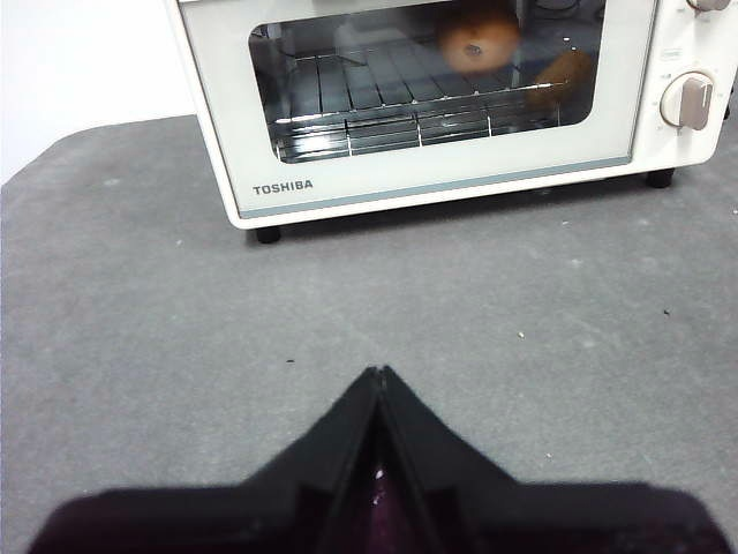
Question: how much up/down does the arm need to go, in the gripper frame, to face the cream-white Toshiba oven seen at (551, 83) straight on
[A] down by 7 centimeters
[B] up by 7 centimeters
Answer: [B] up by 7 centimeters

Question: My fingers vs the cream-white Toshiba oven seen at (551, 83): how far apart, left to right?
[A] right by 12 centimeters
[B] left by 12 centimeters
Answer: [A] right by 12 centimeters

Question: How far forward, along the gripper's axis, is the cream-white Toshiba oven seen at (551, 83) from the tips of the jaws?
[A] 17 centimeters
[B] 27 centimeters
Answer: [B] 27 centimeters

